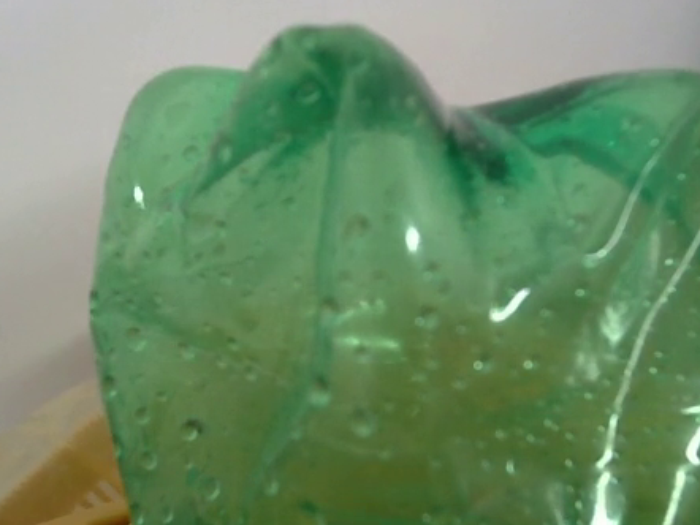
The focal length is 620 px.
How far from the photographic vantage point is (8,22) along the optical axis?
1.065ft

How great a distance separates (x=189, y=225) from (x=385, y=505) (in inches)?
1.26

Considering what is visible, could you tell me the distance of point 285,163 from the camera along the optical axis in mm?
60

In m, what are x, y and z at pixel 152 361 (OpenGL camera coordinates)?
(-0.019, -0.009, -0.059)

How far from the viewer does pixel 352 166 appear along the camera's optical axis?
58 mm

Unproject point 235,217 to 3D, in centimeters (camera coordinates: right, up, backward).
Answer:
(-1.1, 0.4, -6.0)

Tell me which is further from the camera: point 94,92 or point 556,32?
point 556,32

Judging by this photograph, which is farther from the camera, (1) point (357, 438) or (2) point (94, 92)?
(2) point (94, 92)

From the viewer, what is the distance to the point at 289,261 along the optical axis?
5.7 centimetres

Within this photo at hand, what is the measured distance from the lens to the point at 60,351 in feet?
1.423

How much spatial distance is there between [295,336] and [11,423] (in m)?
0.464

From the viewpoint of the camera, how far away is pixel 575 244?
0.056 metres

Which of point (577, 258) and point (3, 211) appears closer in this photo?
point (577, 258)

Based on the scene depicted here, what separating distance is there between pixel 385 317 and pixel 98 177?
0.374m

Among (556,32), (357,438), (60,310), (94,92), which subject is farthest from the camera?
(556,32)

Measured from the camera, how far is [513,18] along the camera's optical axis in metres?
0.497

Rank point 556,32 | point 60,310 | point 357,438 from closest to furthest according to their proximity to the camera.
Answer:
1. point 357,438
2. point 60,310
3. point 556,32

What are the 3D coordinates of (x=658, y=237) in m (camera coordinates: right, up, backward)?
(0.028, 0.002, -0.055)

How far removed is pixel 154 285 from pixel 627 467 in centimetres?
4.7

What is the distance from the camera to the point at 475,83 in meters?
0.511

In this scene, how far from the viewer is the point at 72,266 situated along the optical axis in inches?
16.06

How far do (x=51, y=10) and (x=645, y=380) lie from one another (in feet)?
1.187

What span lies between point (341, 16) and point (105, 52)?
0.154 m
